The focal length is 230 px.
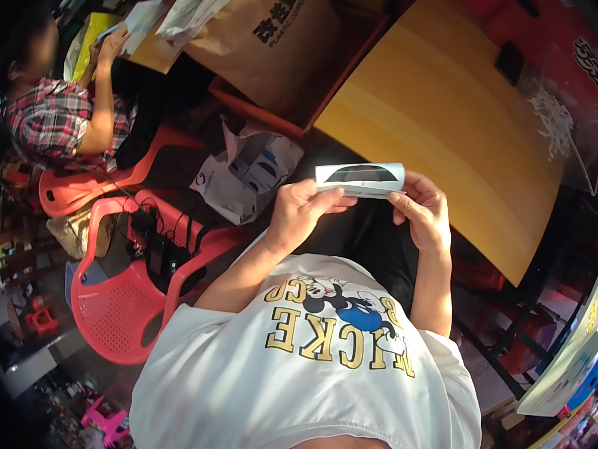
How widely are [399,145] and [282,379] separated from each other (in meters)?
0.382

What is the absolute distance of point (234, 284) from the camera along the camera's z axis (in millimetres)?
322

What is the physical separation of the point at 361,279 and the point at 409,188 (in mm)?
180

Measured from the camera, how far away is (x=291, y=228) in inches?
11.24

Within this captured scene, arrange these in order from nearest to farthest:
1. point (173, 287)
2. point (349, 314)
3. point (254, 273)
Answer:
point (349, 314) → point (254, 273) → point (173, 287)

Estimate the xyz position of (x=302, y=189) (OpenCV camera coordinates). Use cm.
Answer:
(0.4, -4.3, 28.2)

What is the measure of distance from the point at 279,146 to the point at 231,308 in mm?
490

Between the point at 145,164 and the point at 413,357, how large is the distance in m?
0.928

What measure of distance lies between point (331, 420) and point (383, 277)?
338 millimetres

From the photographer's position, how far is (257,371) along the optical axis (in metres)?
0.180

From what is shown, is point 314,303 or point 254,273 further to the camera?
point 254,273

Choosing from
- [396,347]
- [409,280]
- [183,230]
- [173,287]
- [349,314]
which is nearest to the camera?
[396,347]

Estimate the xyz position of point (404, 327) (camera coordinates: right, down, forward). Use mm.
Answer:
(145, 146, 275)

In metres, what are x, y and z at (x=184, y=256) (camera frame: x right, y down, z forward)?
(-0.392, 0.107, 0.716)

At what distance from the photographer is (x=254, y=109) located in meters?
0.654

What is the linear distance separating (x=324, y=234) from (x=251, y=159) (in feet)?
1.681

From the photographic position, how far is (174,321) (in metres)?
0.270

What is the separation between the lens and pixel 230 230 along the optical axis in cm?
79.6

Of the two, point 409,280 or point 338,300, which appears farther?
point 409,280

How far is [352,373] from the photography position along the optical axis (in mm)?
201

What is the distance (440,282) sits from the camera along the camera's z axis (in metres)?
0.298

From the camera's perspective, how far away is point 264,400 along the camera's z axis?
0.154 metres

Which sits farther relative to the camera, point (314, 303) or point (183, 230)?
point (183, 230)
